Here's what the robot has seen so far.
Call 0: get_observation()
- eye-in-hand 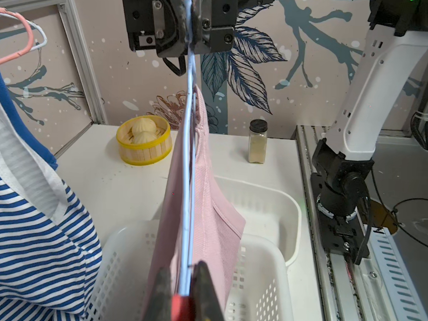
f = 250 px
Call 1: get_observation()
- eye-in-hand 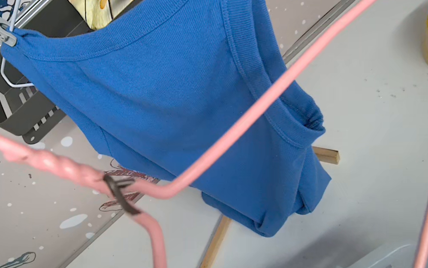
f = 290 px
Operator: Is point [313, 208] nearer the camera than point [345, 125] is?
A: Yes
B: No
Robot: A
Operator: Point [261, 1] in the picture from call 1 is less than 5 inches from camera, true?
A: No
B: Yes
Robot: A
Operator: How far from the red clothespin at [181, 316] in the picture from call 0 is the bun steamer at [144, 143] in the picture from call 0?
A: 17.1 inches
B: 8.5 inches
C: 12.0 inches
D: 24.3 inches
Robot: D
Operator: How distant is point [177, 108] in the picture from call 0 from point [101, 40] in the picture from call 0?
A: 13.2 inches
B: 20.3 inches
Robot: A
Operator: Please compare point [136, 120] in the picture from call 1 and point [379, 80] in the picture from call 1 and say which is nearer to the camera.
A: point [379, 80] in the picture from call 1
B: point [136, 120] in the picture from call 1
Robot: B
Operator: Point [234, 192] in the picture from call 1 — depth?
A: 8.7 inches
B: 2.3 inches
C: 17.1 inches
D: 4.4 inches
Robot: C
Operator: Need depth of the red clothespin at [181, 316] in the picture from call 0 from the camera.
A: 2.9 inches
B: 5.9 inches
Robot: A
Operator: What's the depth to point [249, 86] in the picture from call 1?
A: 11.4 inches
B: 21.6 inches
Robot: A
